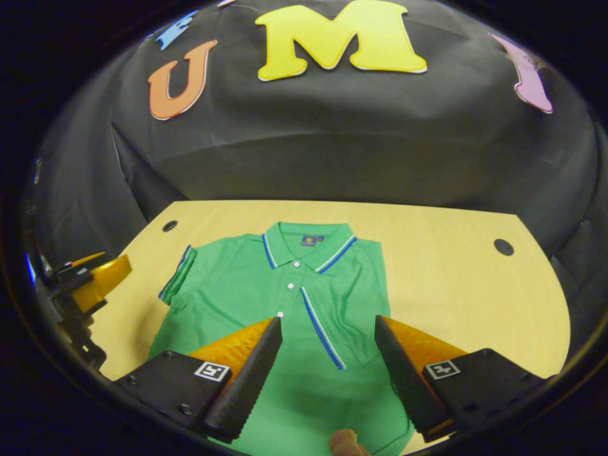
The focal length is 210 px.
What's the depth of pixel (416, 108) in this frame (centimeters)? 28.4 cm
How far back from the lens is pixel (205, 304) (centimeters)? 28.4 cm
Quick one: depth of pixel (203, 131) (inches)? 17.6 in
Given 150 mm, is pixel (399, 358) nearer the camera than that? yes
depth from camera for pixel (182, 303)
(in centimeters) 28.5 cm
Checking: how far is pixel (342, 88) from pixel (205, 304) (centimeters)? 50.9 cm
